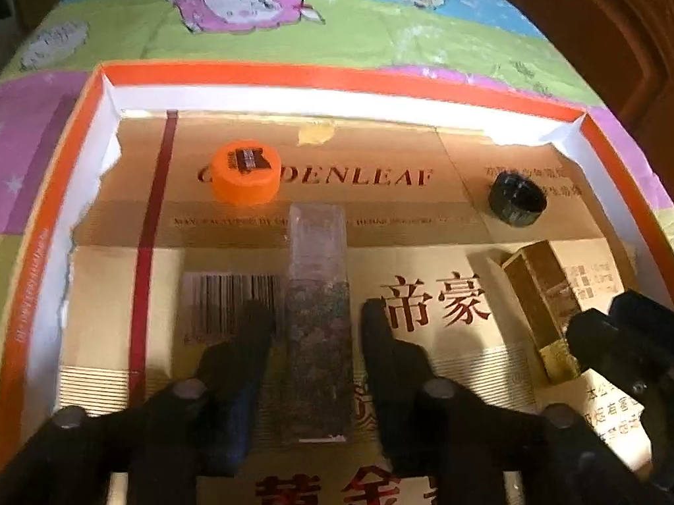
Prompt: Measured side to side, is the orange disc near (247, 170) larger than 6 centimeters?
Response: no

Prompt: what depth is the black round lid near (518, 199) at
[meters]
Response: about 0.183 meters

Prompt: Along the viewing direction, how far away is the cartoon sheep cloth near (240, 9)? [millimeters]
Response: about 297 millimeters

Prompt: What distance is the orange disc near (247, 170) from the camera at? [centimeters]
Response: about 16.6 centimeters

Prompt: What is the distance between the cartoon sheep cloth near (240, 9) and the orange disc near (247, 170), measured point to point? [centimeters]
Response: about 19.8 centimeters

